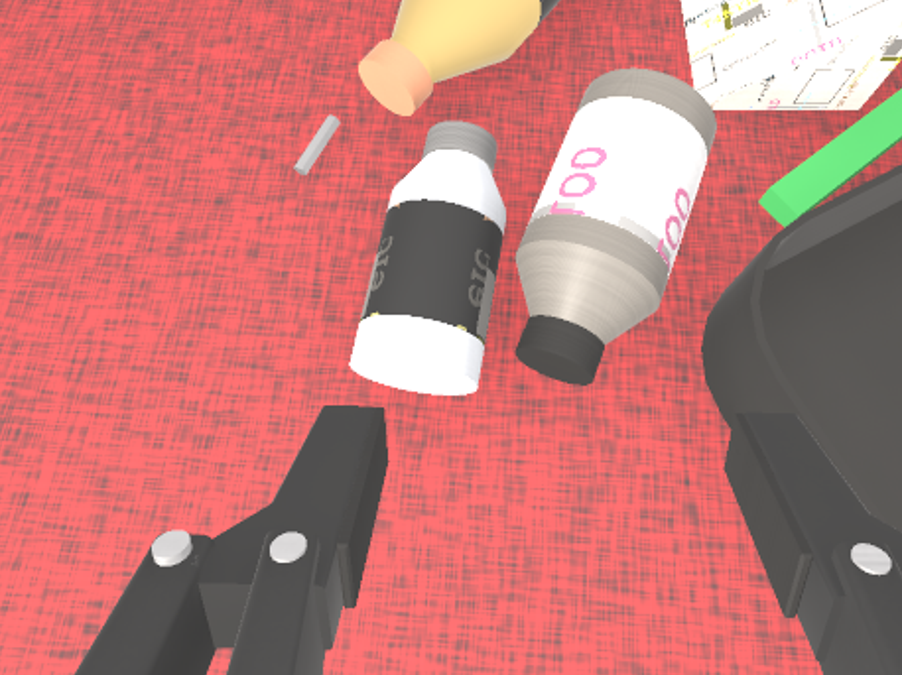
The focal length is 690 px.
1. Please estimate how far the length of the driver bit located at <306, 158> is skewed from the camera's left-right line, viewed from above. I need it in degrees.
64 deg
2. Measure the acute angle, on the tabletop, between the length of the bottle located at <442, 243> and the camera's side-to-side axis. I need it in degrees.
80 deg
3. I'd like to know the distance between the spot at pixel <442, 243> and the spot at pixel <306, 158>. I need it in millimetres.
97 mm
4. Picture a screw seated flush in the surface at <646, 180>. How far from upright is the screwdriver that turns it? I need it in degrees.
15 deg
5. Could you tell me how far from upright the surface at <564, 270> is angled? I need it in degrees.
50 deg
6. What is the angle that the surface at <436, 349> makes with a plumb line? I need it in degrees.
69 deg
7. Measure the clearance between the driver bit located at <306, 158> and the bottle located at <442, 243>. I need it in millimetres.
50 mm
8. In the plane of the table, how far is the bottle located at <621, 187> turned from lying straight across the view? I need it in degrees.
67 deg
